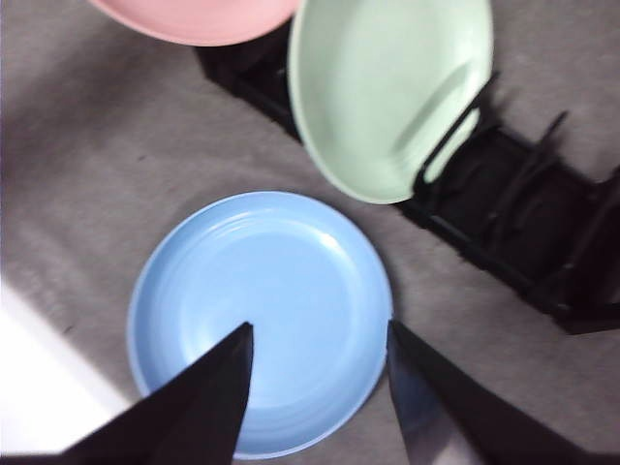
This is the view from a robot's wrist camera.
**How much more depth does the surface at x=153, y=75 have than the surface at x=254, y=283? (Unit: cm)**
The front-to-back separation from the surface at x=254, y=283 back to the surface at x=153, y=75 is 7 centimetres.

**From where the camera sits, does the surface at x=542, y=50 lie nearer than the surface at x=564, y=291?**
Nope

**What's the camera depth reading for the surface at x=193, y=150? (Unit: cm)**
The range from the camera to the surface at x=193, y=150 is 40 centimetres.

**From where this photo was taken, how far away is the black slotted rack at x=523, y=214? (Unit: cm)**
From the lens, the black slotted rack at x=523, y=214 is about 37 centimetres away.

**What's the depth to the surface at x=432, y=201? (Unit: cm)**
In camera coordinates, the surface at x=432, y=201 has a depth of 35 centimetres.

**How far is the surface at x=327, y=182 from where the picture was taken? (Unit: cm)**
The distance from the camera to the surface at x=327, y=182 is 39 centimetres.

